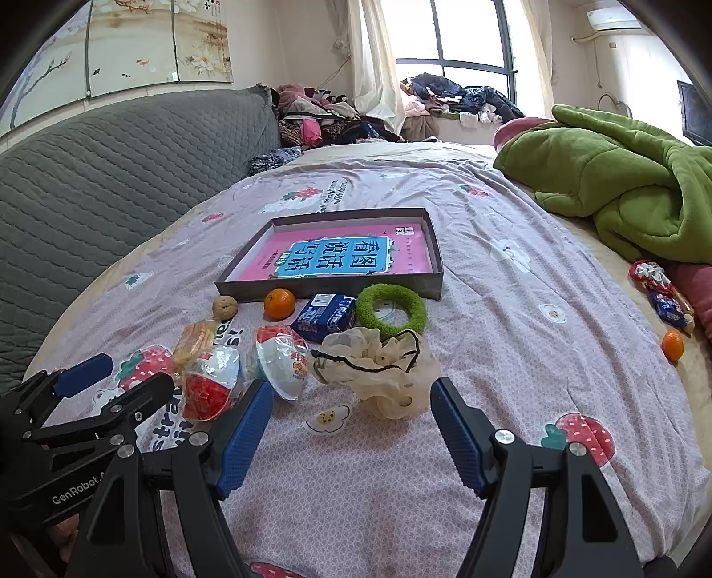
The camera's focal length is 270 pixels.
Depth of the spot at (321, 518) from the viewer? approximately 142 mm
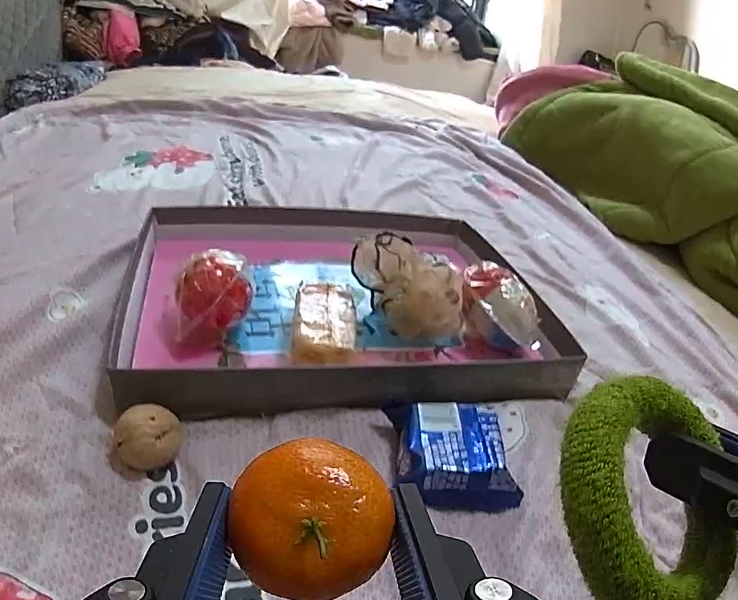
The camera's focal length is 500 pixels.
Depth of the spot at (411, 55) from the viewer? approximately 2724 mm
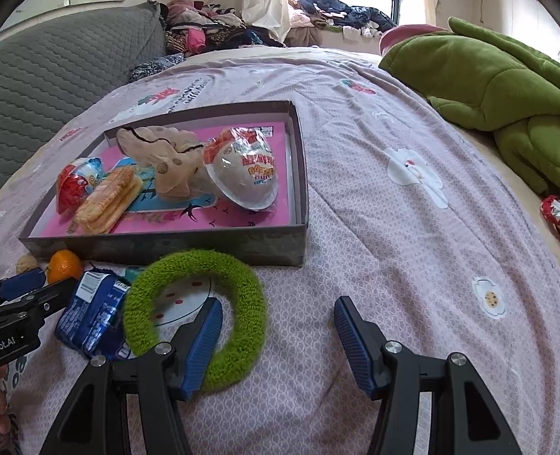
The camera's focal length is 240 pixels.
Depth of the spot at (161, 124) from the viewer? approximately 287 mm
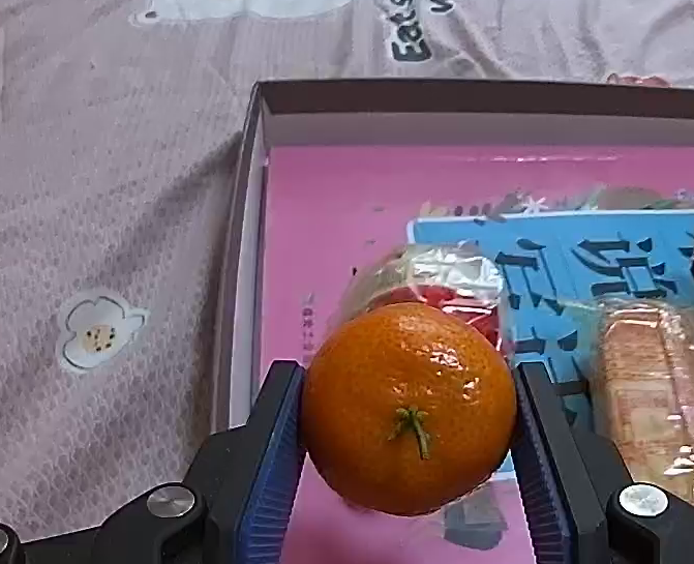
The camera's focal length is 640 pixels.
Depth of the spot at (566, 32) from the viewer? approximately 373 mm
